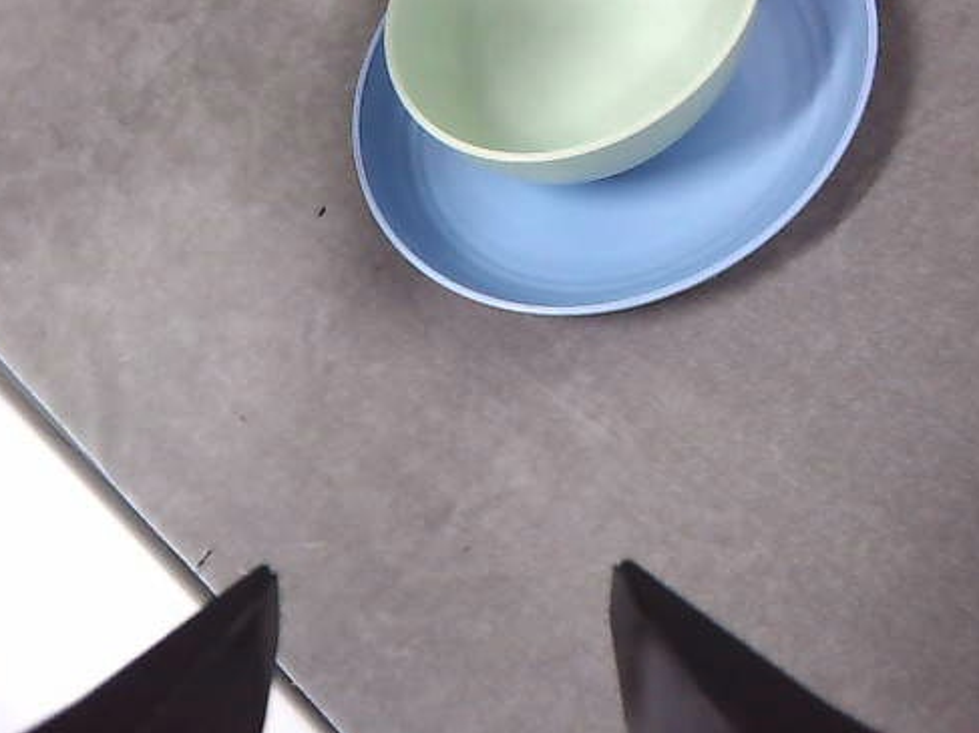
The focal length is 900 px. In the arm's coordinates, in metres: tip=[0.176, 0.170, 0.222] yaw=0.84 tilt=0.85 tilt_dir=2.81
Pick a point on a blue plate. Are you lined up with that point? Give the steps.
Blue plate: pixel (628, 239)
Where the gripper would land if it went straight down: (688, 686)
Offset right in the image ≈ -0.005 m
Offset up in the image ≈ 0.160 m
Image right, in the arm's axes = (cos(yaw), sin(yaw)) = (cos(0.84), sin(0.84)) = (0.667, 0.745)
Image up, in the arm's axes = (-sin(yaw), cos(yaw)) = (-0.745, 0.667)
Move = offset right × image right + offset up × image up = -0.005 × (0.667, 0.745) + 0.160 × (-0.745, 0.667) = (-0.123, 0.103) m
New position = tip + move = (0.176, 0.170) + (-0.123, 0.103) = (0.053, 0.273) m
Distance to move = √((-0.123)² + 0.103²) = 0.160 m
Lined up (within 0.02 m)? 0.160 ≥ 0.02, so no
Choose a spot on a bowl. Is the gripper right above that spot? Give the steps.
Bowl: pixel (565, 33)
Where the gripper would land if it went straight down: (688, 686)
Offset right in the image ≈ -0.022 m
Offset up in the image ≈ 0.258 m
Image right, in the arm's axes = (cos(yaw), sin(yaw)) = (cos(0.84), sin(0.84)) = (0.667, 0.745)
Image up, in the arm's axes = (-sin(yaw), cos(yaw)) = (-0.745, 0.667)
Move = offset right × image right + offset up × image up = -0.022 × (0.667, 0.745) + 0.258 × (-0.745, 0.667) = (-0.207, 0.156) m
New position = tip + move = (0.176, 0.170) + (-0.207, 0.156) = (-0.031, 0.326) m
Distance to move = √((-0.207)² + 0.156²) = 0.259 m
Lined up (within 0.02 m)? 0.259 ≥ 0.02, so no
